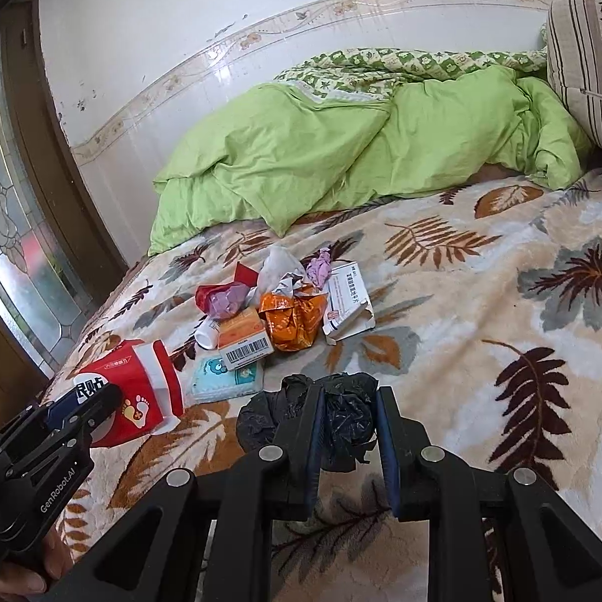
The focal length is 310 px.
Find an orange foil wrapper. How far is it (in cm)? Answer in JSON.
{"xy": [292, 319], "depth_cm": 28.2}
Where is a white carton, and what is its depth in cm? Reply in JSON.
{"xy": [350, 312], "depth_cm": 27.8}
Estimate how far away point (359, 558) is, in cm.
13.3
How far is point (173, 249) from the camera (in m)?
0.695
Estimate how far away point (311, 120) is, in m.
0.536
